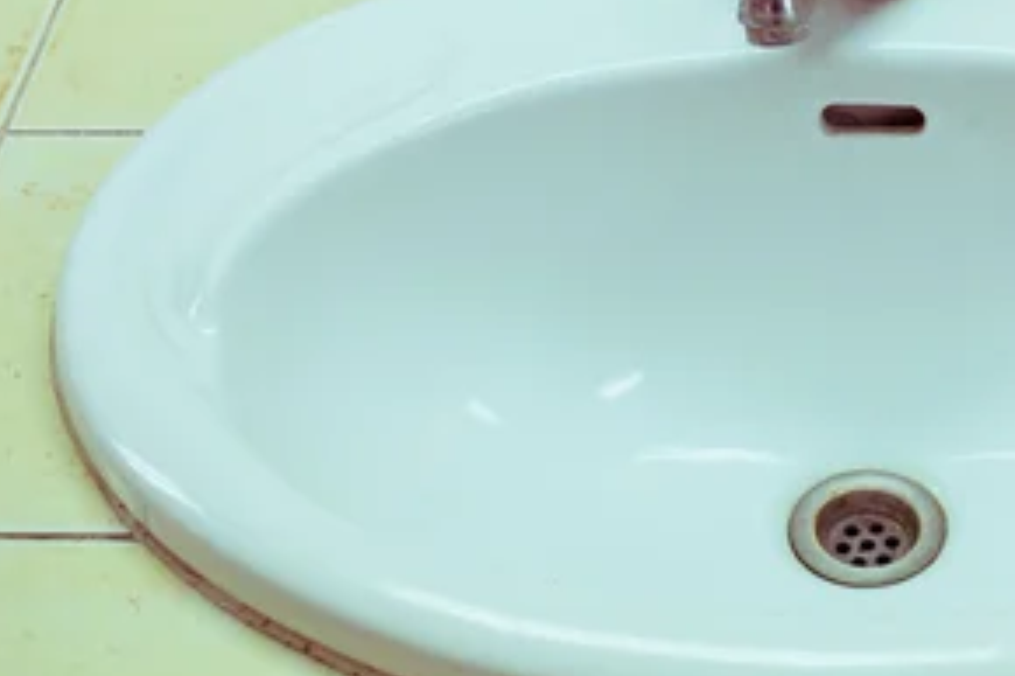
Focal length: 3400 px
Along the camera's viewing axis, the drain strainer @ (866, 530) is 133 cm out.
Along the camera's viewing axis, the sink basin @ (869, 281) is 135 cm out.
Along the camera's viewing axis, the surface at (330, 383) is 127 cm out.
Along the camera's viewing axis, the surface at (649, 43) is 133 cm out.
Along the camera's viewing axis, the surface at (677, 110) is 133 cm out.
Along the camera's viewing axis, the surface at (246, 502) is 113 cm out.
